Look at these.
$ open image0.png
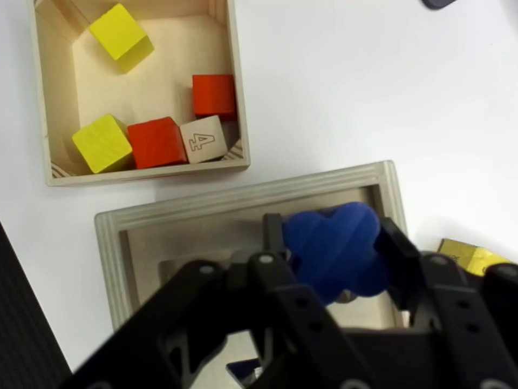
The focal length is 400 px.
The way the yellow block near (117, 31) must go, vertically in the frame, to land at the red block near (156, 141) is down.
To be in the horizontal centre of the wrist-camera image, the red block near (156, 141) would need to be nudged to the right.
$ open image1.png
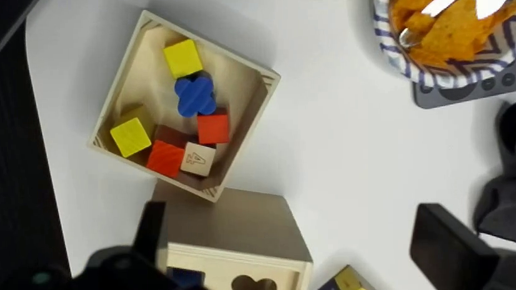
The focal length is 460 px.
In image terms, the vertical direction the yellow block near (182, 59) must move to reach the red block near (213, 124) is down.
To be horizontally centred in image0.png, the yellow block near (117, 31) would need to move right.
